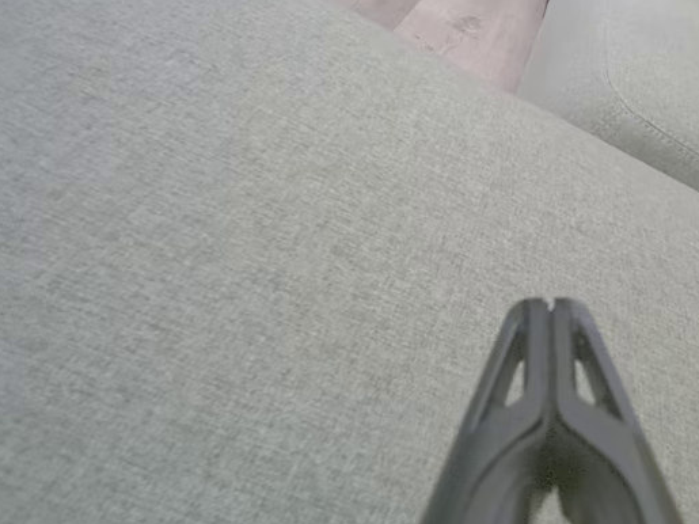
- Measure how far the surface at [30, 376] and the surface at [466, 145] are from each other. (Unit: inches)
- Just about 7.5 in.
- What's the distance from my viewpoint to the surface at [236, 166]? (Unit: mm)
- Around 230 mm.
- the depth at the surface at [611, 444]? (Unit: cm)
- About 7.0 cm.
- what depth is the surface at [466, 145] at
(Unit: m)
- I'd estimate 0.290 m.
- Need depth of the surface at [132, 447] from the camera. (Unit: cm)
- Roughly 15.3 cm.
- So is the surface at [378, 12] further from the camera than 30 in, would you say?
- yes
